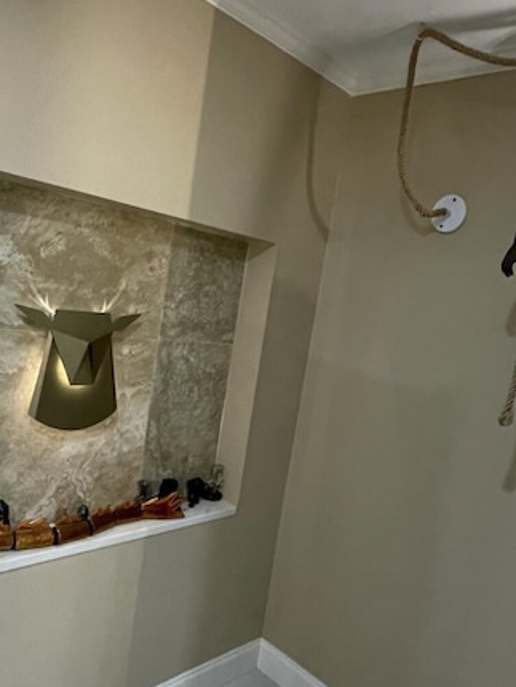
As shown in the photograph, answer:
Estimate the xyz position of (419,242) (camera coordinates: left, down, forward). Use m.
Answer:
(-0.50, -0.31, 1.75)

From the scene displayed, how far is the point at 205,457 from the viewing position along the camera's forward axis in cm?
200

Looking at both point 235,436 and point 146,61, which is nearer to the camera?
point 146,61

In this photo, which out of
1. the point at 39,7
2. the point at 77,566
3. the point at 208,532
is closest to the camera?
the point at 39,7

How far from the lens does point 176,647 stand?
73.1 inches

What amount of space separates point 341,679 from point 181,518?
827 millimetres

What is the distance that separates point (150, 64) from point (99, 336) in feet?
2.28

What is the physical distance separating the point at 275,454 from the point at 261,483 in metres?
0.12

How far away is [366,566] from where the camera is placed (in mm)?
1819

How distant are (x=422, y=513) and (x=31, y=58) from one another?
1565 millimetres

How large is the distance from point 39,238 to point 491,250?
123 cm

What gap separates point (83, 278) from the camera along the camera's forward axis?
1545 mm

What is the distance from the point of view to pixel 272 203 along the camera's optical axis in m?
1.78

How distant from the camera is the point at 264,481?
79.0 inches

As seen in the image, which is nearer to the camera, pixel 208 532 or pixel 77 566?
pixel 77 566

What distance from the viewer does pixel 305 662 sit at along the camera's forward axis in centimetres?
199

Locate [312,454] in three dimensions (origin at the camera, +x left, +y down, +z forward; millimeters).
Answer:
(-200, 418, 2014)

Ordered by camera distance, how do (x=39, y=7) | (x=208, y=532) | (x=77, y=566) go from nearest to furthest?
(x=39, y=7)
(x=77, y=566)
(x=208, y=532)

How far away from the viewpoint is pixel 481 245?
5.29 ft

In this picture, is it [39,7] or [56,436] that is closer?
[39,7]

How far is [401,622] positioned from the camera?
1718 mm

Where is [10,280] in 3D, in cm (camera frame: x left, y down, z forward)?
(62, -15, 141)

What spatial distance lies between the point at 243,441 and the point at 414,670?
91 cm
